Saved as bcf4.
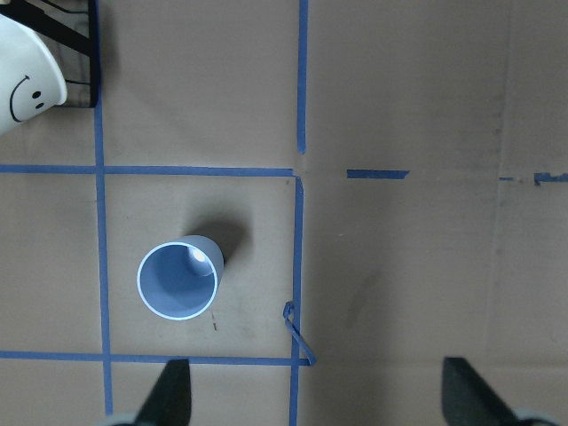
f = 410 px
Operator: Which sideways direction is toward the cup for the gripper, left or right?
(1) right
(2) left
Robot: 2
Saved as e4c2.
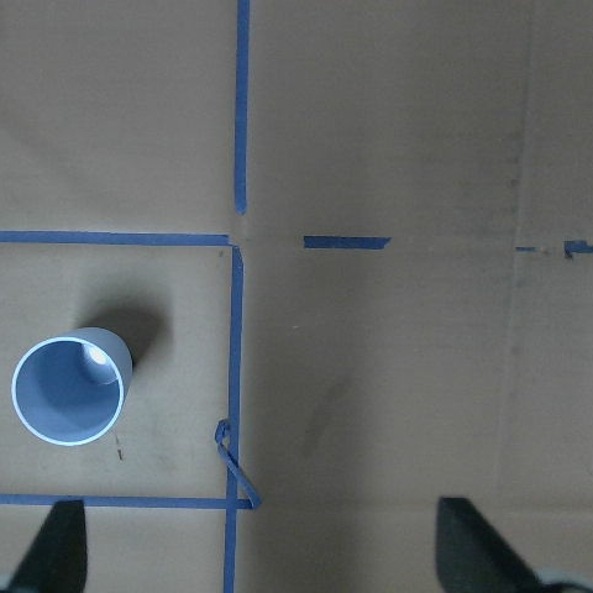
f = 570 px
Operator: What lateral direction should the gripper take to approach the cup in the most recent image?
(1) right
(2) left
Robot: 2
